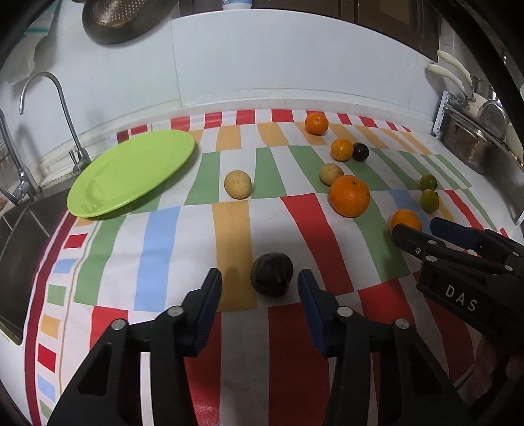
**Question:** Trimming the image from the bottom edge upward, which of the dark round fruit @ (271,271) or the tan round fruit @ (237,182) stays visible longer?
**Answer:** The tan round fruit.

**Question:** Cropping away the lower part of the picture bit by bit, which of the orange fruit @ (348,197) or the dark round fruit @ (271,271) is the last to remain?
**Answer:** The orange fruit.

**Question:** The arm nudges the orange fruit @ (348,197) directly toward the tan round fruit @ (237,182). In which image direction does the orange fruit @ (348,197) move, right or left?
**Answer:** Left.

